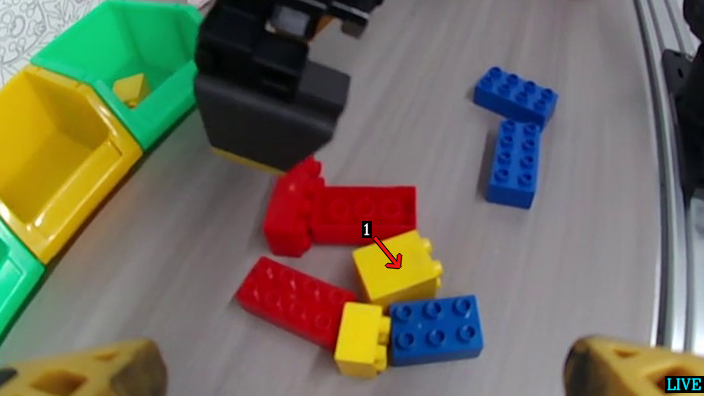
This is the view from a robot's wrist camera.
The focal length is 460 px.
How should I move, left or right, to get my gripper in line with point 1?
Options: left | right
right
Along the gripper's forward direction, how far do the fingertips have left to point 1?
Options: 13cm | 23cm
13cm
